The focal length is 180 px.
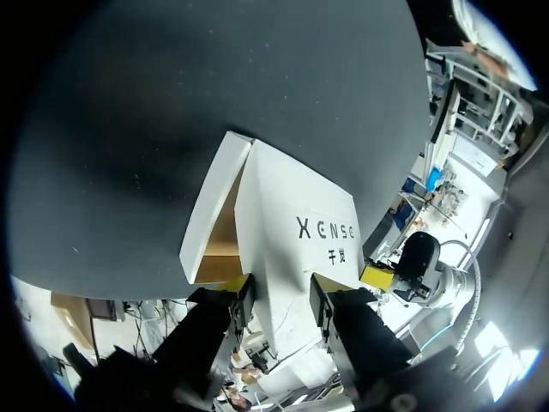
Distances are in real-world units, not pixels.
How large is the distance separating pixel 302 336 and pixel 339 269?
0.081m

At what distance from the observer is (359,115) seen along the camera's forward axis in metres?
0.216

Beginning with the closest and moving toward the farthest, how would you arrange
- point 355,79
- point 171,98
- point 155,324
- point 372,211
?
point 171,98 < point 355,79 < point 372,211 < point 155,324

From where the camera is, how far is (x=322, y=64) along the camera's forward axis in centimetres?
13.7

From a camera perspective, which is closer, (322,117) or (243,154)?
(243,154)

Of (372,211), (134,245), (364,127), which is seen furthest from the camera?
(372,211)

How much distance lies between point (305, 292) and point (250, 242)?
55 millimetres

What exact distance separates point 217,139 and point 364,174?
287mm

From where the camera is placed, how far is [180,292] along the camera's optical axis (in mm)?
204

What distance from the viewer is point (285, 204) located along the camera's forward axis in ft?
0.427

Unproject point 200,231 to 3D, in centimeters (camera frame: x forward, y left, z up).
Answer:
(14.2, 7.0, -1.6)

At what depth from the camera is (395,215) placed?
3.575 metres

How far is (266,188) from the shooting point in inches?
4.67

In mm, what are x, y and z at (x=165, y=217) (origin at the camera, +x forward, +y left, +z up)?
(139, 106, -5)

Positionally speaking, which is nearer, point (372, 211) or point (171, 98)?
point (171, 98)

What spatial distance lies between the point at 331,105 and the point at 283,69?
79mm

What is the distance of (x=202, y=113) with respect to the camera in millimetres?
111

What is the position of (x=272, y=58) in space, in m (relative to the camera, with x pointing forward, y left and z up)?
(0.111, 0.009, 0.129)

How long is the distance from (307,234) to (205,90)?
0.137m

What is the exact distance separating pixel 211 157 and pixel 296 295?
0.414ft

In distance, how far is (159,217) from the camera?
136 millimetres

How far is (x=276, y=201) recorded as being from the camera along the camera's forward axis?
0.124 meters

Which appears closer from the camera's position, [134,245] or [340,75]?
[134,245]
